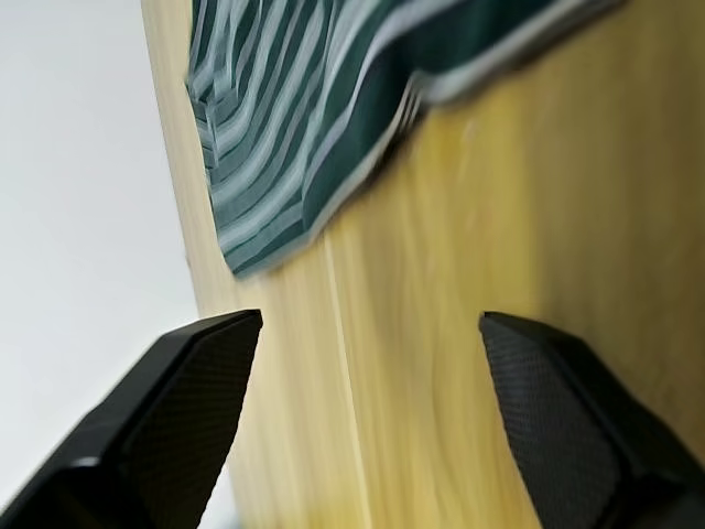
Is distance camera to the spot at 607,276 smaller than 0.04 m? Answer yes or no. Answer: No
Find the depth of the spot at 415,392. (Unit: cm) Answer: About 14.4 cm.
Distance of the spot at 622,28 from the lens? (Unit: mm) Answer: It's 70 mm away.
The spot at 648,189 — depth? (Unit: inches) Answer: I'd say 2.8 in.
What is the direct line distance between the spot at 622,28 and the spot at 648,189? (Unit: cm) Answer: They're about 3.5 cm apart.
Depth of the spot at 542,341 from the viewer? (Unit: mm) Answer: About 70 mm.
